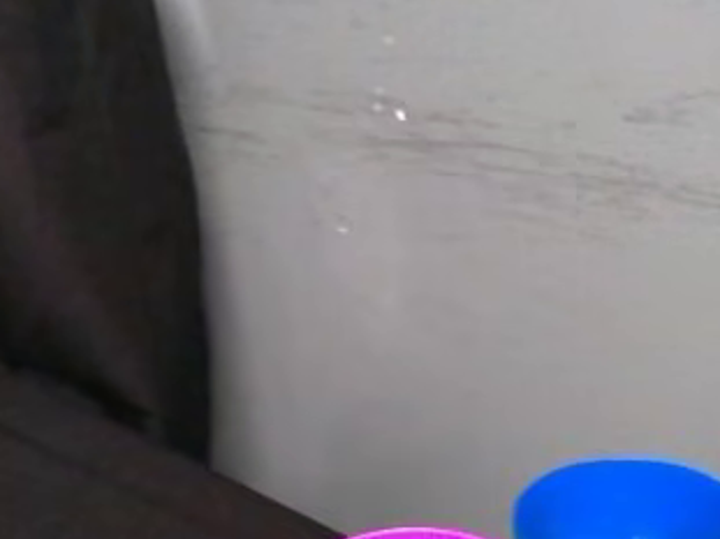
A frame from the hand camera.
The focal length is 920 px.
Q1. So how far away from us is point [165, 167] in this picture in centimetres? Return JSON.
A1. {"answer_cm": 89}

Q2. distance from camera to point [93, 373] in centimetres? Return JSON.
A2. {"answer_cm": 83}

Q3. distance from camera to point [610, 394] in centimetres? Return JSON.
A3. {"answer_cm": 71}

Q4. What's the 3D distance point [610, 394] to point [140, 426] in centimetres? Return JSON.
A4. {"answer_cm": 44}

Q5. Measure how far point [193, 35] and point [397, 204] are from each other. (in centimetres) Return JSON.
A5. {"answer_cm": 30}

Q6. From where the camera stands, is point [397, 204] or point [193, 35] closer? Return JSON.
A6. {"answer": "point [397, 204]"}

